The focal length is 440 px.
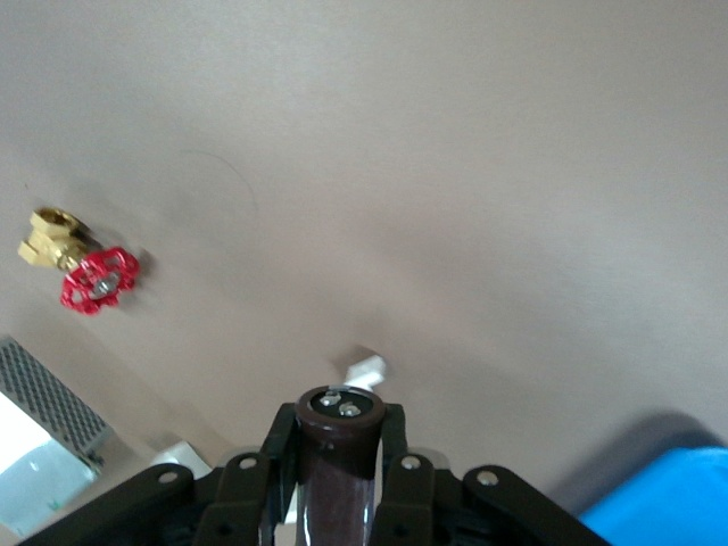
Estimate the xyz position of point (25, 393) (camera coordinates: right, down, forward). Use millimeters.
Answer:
(-250, 84, 319)

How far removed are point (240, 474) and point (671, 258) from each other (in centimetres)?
30.1

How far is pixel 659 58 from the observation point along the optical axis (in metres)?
0.26

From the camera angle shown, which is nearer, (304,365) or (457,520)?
(457,520)

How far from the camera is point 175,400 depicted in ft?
1.13

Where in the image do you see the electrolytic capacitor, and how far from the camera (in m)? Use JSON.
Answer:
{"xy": [339, 437], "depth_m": 0.133}

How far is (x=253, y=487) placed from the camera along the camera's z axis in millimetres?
106

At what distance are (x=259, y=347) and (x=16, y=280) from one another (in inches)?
7.35

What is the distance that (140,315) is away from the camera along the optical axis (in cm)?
32.5

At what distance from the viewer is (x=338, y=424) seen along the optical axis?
13.4 centimetres

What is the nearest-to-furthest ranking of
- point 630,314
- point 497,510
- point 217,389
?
point 497,510, point 630,314, point 217,389

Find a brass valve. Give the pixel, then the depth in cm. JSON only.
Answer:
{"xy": [85, 267], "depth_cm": 27.1}

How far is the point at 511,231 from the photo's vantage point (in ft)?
0.96

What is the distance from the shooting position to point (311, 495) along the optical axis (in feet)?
0.46

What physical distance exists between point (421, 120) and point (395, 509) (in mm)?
237

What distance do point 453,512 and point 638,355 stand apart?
0.877 feet

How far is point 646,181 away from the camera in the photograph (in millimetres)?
278

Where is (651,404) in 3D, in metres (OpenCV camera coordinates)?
(0.208, 0.093, 0.321)

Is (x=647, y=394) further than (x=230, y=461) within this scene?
Yes
